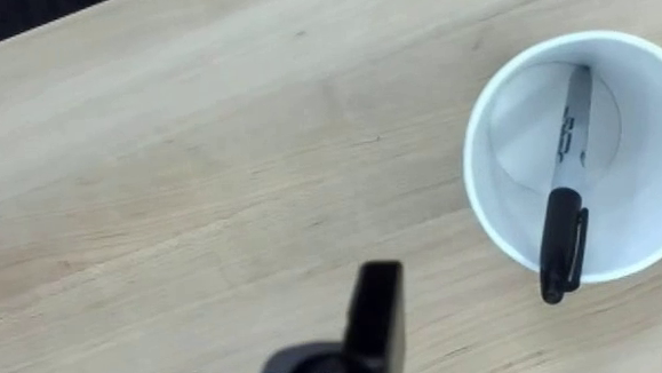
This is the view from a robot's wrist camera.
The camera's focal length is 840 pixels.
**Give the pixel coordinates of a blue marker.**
Can't see any blue marker.

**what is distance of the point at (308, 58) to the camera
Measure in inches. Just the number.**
15.6

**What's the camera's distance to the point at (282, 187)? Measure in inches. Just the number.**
16.1

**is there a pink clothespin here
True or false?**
False.

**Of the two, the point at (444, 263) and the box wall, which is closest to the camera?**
Not in frame.

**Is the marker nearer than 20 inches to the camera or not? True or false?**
True.

